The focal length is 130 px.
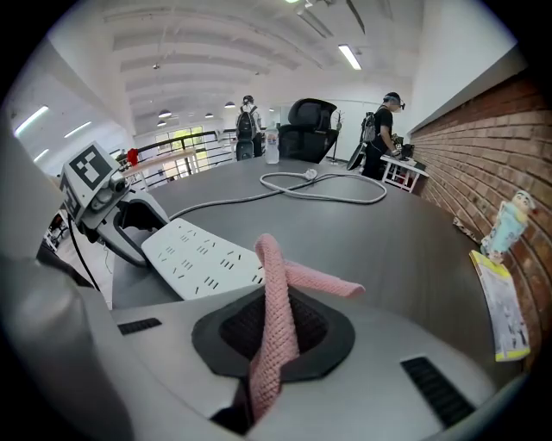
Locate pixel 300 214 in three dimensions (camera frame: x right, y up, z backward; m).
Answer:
(0.046, 0.008, -0.263)

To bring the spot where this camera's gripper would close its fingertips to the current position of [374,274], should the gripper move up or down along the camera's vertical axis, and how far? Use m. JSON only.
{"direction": "down", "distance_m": 0.024}

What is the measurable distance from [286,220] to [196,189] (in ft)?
1.061

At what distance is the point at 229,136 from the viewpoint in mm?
2793

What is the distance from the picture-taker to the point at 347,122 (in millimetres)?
3785

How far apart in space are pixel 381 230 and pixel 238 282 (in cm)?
27.3

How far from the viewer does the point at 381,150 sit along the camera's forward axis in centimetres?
136.7

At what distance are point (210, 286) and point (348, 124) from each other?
18.831ft

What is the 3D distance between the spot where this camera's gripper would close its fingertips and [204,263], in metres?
0.082

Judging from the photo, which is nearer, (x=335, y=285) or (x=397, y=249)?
(x=335, y=285)

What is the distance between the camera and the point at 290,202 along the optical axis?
30.3 centimetres

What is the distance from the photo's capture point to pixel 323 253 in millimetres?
182

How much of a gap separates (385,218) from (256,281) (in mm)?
314

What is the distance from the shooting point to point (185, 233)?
170mm

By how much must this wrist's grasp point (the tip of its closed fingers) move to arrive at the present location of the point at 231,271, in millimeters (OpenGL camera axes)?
(-42, -3, -20)

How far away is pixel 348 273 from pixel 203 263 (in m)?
0.182

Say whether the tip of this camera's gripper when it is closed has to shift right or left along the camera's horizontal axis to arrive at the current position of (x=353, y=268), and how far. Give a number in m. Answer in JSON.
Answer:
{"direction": "right", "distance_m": 0.111}

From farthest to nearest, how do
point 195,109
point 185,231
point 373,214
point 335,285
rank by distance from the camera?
point 195,109 → point 373,214 → point 185,231 → point 335,285

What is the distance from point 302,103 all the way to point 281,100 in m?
5.418

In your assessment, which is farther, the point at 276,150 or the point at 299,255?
the point at 276,150

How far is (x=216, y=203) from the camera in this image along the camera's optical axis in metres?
0.295

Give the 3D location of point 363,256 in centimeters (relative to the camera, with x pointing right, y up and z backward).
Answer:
(13.1, -5.8, -17.5)

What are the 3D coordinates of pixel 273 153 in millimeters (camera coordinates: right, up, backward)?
(-21, 319, -595)

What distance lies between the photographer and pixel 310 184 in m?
0.397

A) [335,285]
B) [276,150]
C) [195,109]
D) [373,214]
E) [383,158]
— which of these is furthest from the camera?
[195,109]

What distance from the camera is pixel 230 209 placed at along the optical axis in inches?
10.96

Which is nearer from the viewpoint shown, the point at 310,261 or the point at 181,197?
the point at 310,261
